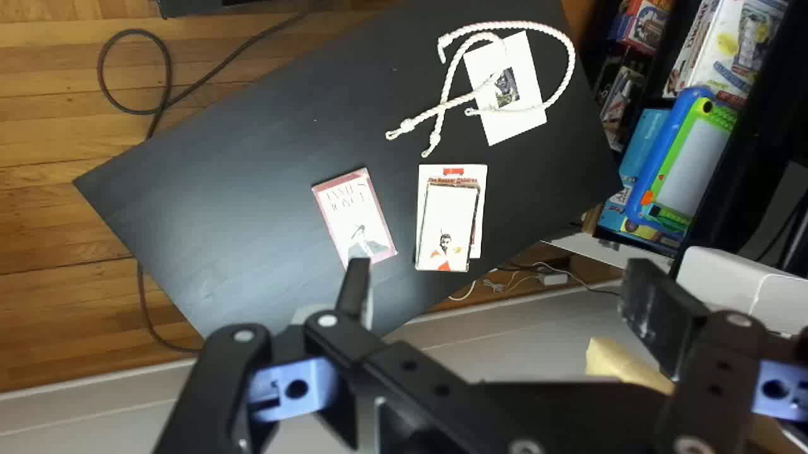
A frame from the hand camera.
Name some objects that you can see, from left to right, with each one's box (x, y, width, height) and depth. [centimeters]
1. white paperback book: [415, 165, 72, 94], 90.6 cm
2. white paperback book: [416, 183, 64, 89], 90.8 cm
3. white paperback book: [463, 31, 84, 115], 88.9 cm
4. white box: [537, 273, 32, 13], 148.8 cm
5. black shelf: [581, 0, 227, 277], 94.7 cm
6. green drawing tablet toy: [640, 98, 97, 135], 108.6 cm
7. white box: [663, 0, 124, 108], 103.7 cm
8. white box: [677, 247, 131, 87], 89.8 cm

